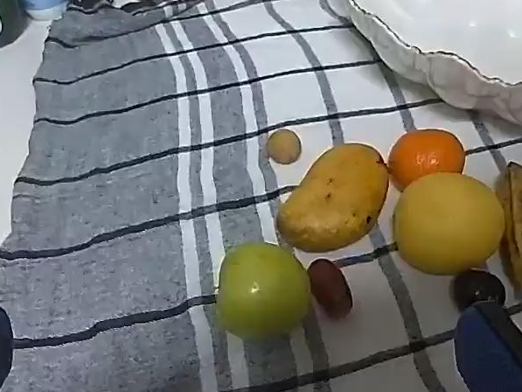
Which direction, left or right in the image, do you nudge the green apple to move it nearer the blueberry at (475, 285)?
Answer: right
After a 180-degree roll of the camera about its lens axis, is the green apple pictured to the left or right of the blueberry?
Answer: right
